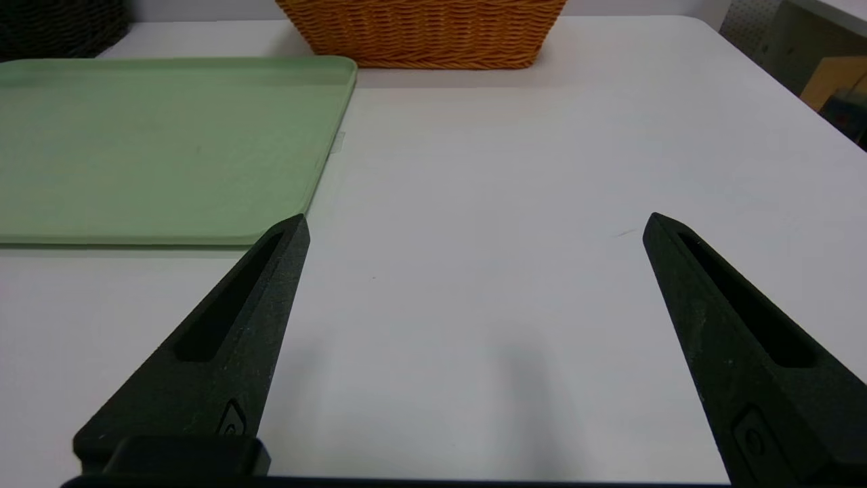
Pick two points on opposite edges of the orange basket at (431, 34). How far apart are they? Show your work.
True size ~ 23.4 cm
Opposite edges: (301, 34), (546, 34)
Size in pixels = 546 - 301 = 245 px
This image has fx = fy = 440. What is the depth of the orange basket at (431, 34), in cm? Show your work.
Depth = focal length * true size / size in pixels = 440 * 23.4 / 245 = 42.0 cm
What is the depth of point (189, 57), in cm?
43.7
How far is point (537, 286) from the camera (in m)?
0.24
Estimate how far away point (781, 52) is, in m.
0.78
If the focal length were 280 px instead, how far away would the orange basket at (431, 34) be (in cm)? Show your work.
Depth = focal length * true size / size in pixels = 280 * 23.4 / 245 = 26.7 cm
